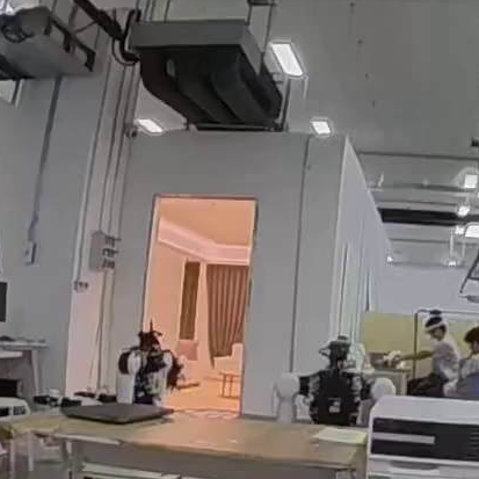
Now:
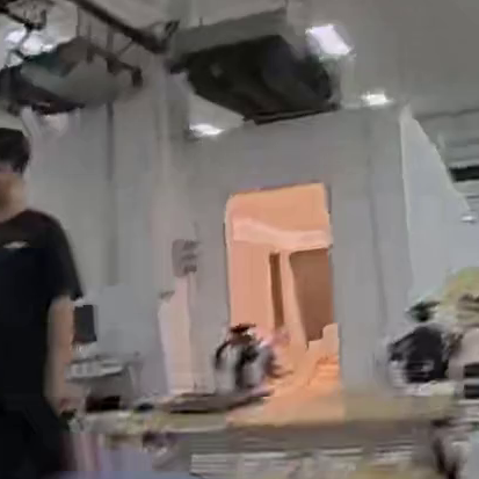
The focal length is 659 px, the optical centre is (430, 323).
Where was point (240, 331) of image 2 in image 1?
[149, 337]
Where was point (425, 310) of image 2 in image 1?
[338, 349]
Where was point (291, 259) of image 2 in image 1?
[209, 271]
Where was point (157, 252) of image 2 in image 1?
[77, 241]
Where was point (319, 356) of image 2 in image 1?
[222, 374]
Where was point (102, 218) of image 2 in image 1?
[29, 197]
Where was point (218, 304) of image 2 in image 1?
[131, 306]
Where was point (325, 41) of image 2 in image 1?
[282, 59]
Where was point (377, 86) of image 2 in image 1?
[324, 114]
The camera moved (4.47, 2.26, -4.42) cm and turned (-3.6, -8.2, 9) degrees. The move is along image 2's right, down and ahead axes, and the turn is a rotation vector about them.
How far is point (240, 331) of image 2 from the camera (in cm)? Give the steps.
In image 1: (149, 337)
Lens distortion: too large to triangulate
Depth by eye ≈ 403.7 cm
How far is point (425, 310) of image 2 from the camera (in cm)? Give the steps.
In image 1: (338, 349)
Lens distortion: small
Without the rotation = (338, 349) rotated by (3.6, 8.2, -9) degrees = (434, 314)
Parallax in x = 434 - 425 = 9 px, too small to triangulate
Depth by eye ≈ 312.8 cm
